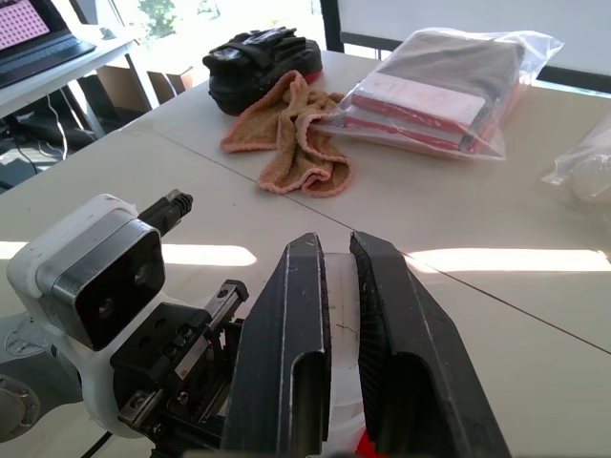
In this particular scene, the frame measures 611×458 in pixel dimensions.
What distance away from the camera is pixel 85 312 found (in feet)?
0.387

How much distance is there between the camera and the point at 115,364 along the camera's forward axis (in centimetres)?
14.9

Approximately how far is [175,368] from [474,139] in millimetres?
413

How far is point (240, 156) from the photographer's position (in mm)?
568

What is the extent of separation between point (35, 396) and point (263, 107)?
545 millimetres

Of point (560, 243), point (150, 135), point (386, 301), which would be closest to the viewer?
point (386, 301)

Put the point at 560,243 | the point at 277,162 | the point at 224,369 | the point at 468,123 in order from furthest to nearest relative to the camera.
the point at 277,162 > the point at 468,123 > the point at 560,243 > the point at 224,369

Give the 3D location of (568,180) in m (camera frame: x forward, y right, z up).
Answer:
(0.383, 0.273, 0.049)

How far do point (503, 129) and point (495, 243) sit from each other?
0.696 ft

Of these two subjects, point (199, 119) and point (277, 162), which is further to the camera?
point (199, 119)

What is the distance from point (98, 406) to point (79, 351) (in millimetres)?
29

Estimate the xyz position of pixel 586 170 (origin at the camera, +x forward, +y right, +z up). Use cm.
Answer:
(37.3, 28.4, 5.8)

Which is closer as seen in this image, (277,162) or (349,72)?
(277,162)

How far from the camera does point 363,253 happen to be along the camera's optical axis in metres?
0.086

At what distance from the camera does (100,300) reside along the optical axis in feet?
0.401

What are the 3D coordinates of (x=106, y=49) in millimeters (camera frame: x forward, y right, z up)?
(1362, -716, 657)

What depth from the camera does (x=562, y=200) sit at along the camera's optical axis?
0.393 metres

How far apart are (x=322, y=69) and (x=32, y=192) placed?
21.65 inches

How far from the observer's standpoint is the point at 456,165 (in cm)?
46.7

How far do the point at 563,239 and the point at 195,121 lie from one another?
580 millimetres

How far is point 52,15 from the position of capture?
1411 mm

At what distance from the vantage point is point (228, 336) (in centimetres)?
17.4

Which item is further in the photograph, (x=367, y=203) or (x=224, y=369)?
(x=367, y=203)
